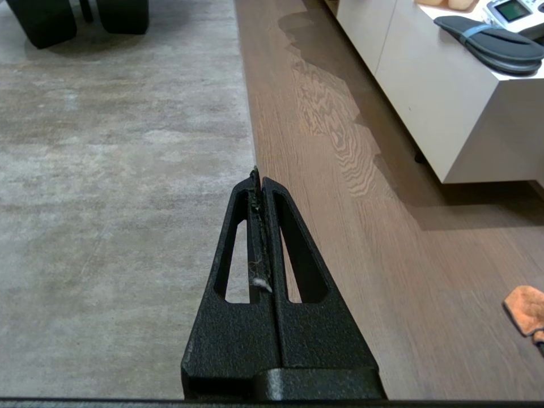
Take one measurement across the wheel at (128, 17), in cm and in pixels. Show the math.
Real size ≈ 24.7 cm
Edges: (100, 17), (148, 17)
Apparent size = 148 − 100 = 48 px
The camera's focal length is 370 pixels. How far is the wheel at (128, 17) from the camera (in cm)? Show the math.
Depth = focal length × real size / apparent size = 370 × 24.7 / 48 = 190.4 cm
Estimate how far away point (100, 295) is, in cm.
87.1
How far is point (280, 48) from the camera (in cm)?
176.1
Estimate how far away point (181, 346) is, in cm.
78.5
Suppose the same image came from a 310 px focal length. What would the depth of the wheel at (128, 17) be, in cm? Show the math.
Depth = focal length × real size / apparent size = 310 × 24.7 / 48 = 159.5 cm
